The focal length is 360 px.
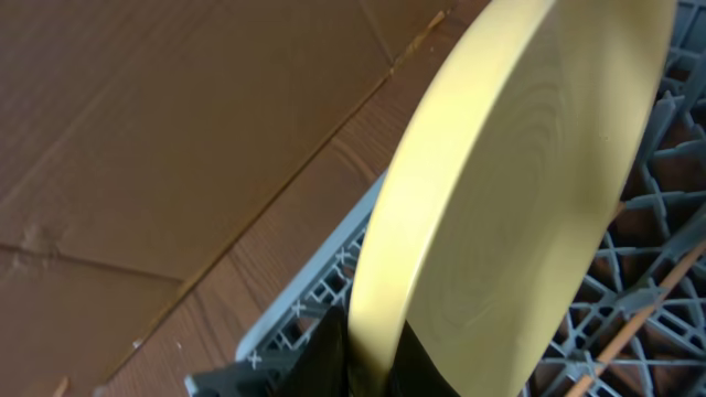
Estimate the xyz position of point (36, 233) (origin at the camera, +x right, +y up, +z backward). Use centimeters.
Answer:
(-28.1, -3.0, -31.3)

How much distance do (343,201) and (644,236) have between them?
270mm

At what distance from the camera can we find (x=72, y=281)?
0.361m

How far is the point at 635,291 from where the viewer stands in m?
0.244

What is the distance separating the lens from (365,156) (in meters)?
0.414

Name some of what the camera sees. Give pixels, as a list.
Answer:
- yellow plate (507, 200)

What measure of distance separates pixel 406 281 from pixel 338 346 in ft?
0.074

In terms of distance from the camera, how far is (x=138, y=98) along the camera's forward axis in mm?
296

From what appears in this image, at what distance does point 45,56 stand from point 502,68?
0.315 meters

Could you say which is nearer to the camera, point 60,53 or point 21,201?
point 60,53

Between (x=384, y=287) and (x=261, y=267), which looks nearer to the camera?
(x=384, y=287)

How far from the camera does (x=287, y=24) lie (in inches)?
13.10

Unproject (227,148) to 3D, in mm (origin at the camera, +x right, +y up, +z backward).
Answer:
(-133, 53, -373)

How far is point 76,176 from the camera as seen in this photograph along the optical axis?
11.96 inches

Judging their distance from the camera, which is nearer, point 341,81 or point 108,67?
point 108,67

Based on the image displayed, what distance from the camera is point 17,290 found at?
13.14 inches

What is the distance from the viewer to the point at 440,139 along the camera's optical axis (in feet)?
0.214

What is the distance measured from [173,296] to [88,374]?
15.0 centimetres
